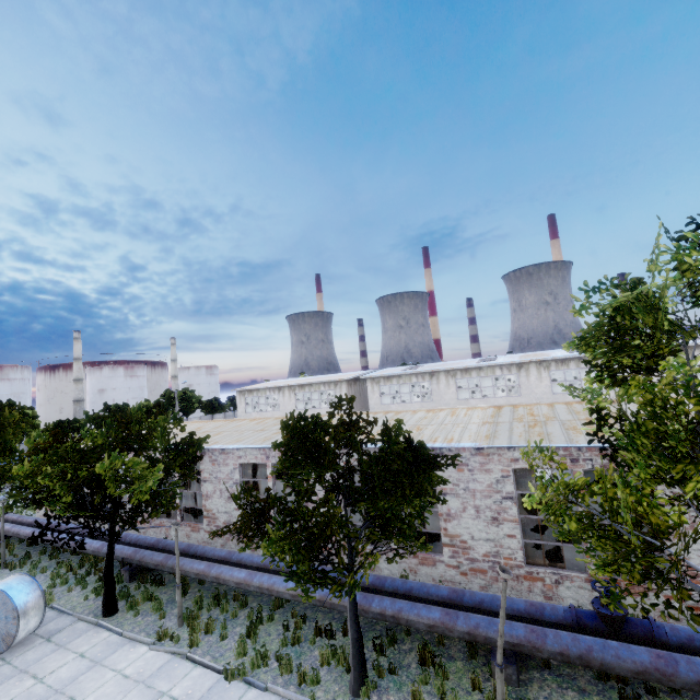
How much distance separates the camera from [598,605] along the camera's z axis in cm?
868

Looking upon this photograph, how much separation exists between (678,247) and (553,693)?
9934mm

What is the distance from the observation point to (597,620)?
8.57 metres

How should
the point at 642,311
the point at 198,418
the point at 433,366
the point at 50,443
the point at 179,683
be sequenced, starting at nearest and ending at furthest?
the point at 642,311
the point at 179,683
the point at 50,443
the point at 433,366
the point at 198,418

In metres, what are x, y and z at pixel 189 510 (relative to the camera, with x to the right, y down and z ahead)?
(-9.06, 9.06, 19.78)

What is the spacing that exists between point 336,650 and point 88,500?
9.26 m

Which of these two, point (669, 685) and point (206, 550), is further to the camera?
point (206, 550)

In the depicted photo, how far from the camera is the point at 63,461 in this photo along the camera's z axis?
37.7 ft

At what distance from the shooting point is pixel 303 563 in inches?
272

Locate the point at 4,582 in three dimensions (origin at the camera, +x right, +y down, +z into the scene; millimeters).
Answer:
(-11500, 7746, 11664)

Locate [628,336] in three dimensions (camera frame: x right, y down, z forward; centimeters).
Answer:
(520, -26, 654)

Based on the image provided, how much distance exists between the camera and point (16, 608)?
36.6 feet

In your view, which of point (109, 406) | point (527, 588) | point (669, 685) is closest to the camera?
point (669, 685)

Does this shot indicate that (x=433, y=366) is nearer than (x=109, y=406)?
Yes

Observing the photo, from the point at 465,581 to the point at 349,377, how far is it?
27.8 m

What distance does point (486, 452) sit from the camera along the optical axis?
1192cm

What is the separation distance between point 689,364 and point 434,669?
9.21 metres

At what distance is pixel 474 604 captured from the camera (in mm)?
9758

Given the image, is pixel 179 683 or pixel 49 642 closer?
pixel 179 683

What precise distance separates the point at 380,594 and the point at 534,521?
9.96 m

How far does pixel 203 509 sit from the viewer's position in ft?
58.0

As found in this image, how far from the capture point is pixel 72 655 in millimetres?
10828

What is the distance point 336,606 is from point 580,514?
300 inches
